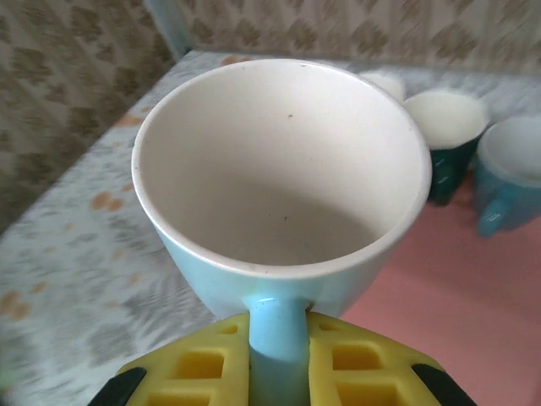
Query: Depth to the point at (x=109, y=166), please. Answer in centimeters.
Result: 62.7 cm
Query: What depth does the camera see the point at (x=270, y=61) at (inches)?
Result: 4.5 in
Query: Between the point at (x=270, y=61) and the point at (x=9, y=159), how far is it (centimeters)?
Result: 72.6 cm
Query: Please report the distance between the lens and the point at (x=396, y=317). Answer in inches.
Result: 13.2 in
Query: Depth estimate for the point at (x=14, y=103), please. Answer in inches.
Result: 24.1 in
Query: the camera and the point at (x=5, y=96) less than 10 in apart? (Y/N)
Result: N
